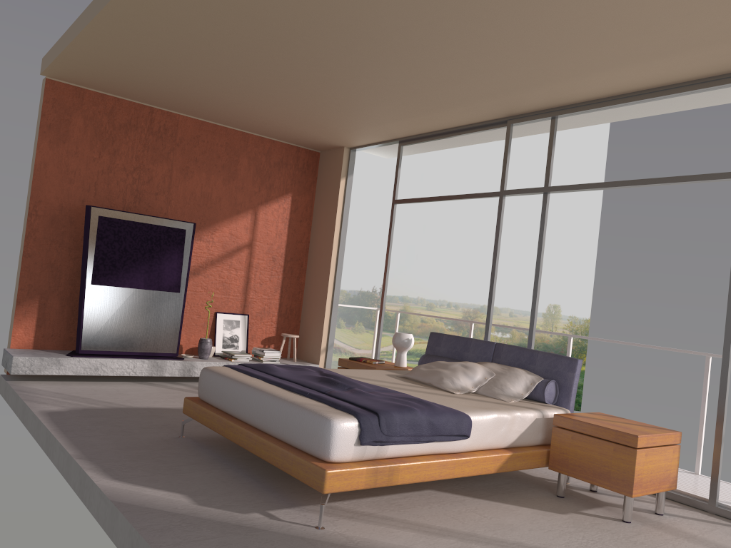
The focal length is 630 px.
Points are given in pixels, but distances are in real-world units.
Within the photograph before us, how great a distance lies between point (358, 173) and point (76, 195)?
19.0m

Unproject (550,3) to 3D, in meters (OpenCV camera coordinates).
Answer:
(1.14, -1.67, 3.90)

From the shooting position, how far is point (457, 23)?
4.32 meters

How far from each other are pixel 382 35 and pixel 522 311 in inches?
844

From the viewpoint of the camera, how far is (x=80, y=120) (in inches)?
272

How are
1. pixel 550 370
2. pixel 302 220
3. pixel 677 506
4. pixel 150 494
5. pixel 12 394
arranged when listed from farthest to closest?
pixel 302 220
pixel 12 394
pixel 550 370
pixel 677 506
pixel 150 494

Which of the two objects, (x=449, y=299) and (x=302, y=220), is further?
(x=449, y=299)

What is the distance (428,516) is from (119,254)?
464 centimetres

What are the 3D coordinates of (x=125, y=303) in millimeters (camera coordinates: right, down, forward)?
(-2597, 320, 6845)

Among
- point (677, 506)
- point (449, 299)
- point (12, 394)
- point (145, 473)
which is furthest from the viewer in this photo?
point (449, 299)

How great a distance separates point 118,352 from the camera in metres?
6.80

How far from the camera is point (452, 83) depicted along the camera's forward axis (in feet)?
18.1

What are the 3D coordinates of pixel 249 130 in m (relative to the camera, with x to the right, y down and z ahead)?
(-1.48, -1.83, 8.08)

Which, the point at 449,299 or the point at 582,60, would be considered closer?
the point at 582,60

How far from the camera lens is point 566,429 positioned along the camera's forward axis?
4.36 metres

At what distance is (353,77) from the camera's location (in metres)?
5.64

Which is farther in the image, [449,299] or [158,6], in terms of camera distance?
[449,299]

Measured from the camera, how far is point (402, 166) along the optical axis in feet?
83.1

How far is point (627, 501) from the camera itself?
13.1 ft

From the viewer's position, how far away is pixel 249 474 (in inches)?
162

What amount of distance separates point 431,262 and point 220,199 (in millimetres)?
17782

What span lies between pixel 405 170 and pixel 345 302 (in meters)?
5.81

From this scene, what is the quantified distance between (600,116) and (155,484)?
4917 mm
